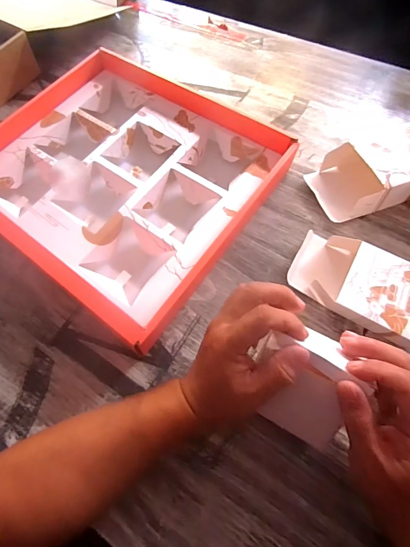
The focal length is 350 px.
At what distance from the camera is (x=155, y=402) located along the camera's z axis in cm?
34.5

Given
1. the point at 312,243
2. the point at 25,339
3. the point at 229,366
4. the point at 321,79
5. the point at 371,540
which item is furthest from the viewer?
the point at 321,79

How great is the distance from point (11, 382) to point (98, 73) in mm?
484

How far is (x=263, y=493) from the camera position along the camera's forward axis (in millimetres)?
380

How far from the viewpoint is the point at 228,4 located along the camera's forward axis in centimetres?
117.9

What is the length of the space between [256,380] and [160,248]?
0.20 metres

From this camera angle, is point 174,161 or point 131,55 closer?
point 174,161

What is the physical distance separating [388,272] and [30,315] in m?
0.42

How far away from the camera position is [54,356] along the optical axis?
0.41 metres

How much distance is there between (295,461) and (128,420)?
17.5cm

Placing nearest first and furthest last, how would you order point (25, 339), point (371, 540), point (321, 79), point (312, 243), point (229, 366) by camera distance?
point (229, 366), point (371, 540), point (25, 339), point (312, 243), point (321, 79)

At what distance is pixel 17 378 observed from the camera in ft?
1.32

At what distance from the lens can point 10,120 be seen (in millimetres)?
470

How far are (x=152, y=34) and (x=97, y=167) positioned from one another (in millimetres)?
381

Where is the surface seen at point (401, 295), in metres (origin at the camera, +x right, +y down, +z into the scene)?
(0.205, 0.020, 0.404)

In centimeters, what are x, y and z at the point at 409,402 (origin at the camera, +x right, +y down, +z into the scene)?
(15.0, 9.3, 29.7)

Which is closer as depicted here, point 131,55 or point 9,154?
point 9,154

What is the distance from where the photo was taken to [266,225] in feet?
1.61

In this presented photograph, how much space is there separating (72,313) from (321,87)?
1.800 feet

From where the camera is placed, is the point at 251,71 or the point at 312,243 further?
the point at 251,71

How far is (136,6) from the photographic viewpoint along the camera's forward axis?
69.5 centimetres

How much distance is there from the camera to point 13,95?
1.880 ft

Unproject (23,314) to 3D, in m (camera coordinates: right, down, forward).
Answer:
(-0.227, 0.050, 0.427)
